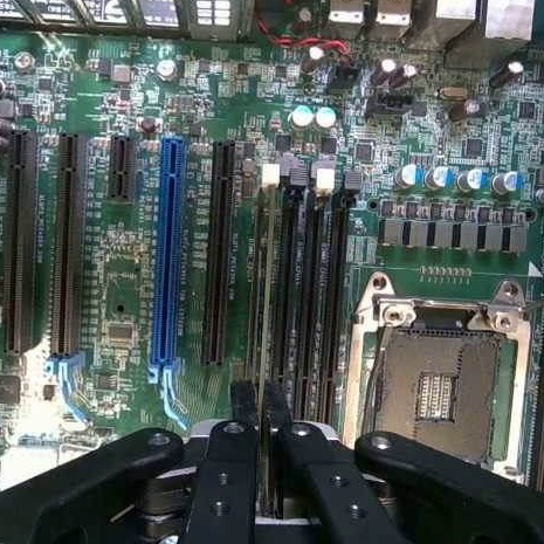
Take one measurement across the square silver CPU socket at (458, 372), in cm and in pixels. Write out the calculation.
Physical span ≈ 7.5 cm
Endpoints: (349, 364), (524, 378)
Span in the image = √((524 - 349)² + (378 - 364)²) = 176 px
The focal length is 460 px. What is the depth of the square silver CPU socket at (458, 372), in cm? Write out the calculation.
Depth = focal length · physical span / span in the image = 460 · 7.5 / 176 = 19.6 cm
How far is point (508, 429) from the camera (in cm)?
19.5
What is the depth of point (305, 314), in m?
0.189
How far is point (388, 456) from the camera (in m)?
0.100
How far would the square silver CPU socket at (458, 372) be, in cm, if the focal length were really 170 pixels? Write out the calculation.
Depth = focal length · physical span / span in the image = 170 · 7.5 / 176 = 7.2 cm
